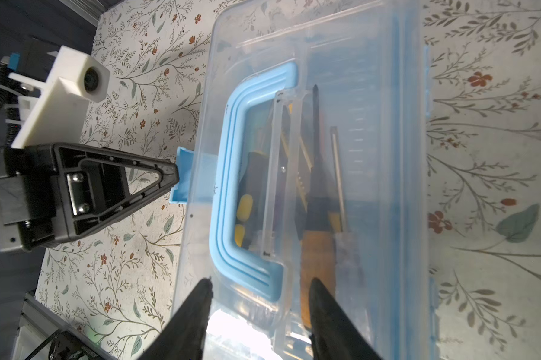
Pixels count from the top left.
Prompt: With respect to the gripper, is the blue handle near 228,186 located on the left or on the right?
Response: Left!

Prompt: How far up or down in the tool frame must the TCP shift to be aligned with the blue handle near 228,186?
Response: You'd move 2.0 cm up.

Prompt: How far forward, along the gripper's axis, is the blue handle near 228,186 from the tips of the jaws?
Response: Close to 5.7 cm.

